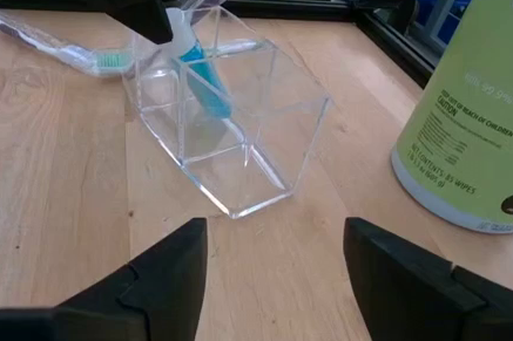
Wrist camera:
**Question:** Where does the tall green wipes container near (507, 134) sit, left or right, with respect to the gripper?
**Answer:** right

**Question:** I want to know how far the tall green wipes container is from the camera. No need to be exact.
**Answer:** 204 mm

